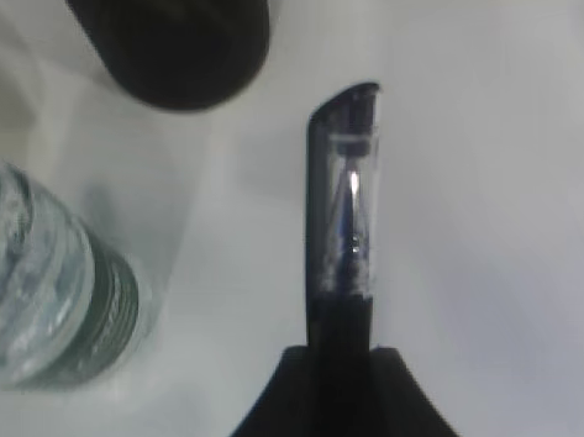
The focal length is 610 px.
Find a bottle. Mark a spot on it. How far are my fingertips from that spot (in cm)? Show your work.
Where the fingertips would meet: at (341, 393), depth ≈ 12.0 cm
Bottle: at (177, 25), depth ≈ 21.6 cm
Ahead = object depth - fingertip depth = 21.6 - 12.0 = 9.6 cm
Right of the fingertips ≈ -5.6 cm
Down from the fingertips ≈ -10.5 cm
Straight-line distance = √(ahead² + right² + down²) = √(9.6² + (-5.6)² + (-10.5)²) = 15.3 cm
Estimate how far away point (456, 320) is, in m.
0.26
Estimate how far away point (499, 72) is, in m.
0.29
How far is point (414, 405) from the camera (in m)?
0.09
